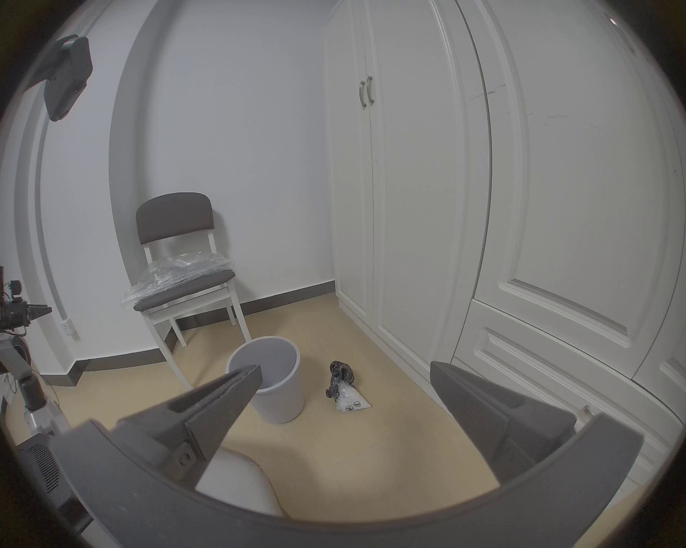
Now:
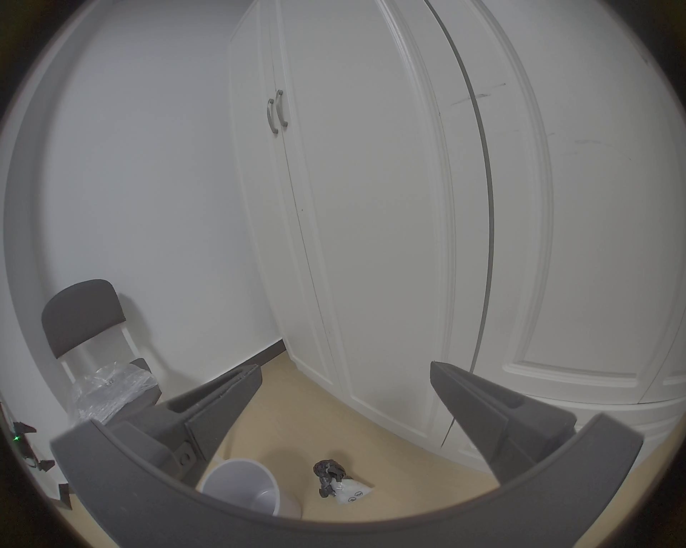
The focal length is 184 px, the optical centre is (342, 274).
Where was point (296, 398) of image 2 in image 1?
[331, 325]
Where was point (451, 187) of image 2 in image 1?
[468, 148]
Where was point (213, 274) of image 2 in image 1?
[292, 212]
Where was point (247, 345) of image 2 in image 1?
[303, 277]
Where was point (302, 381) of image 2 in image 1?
[341, 316]
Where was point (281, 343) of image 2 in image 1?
[333, 283]
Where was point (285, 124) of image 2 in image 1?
[372, 101]
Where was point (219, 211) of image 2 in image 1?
[306, 163]
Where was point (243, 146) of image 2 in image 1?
[335, 113]
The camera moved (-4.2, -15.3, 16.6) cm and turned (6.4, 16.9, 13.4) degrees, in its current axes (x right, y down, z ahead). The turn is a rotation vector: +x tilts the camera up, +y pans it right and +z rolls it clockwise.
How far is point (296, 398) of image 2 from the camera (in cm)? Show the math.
In image 1: (331, 325)
Lens distortion: too large to triangulate
Estimated depth ~ 76.7 cm
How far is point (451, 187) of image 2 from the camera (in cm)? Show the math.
In image 1: (468, 148)
Lens distortion: too large to triangulate
Estimated depth ~ 20.2 cm
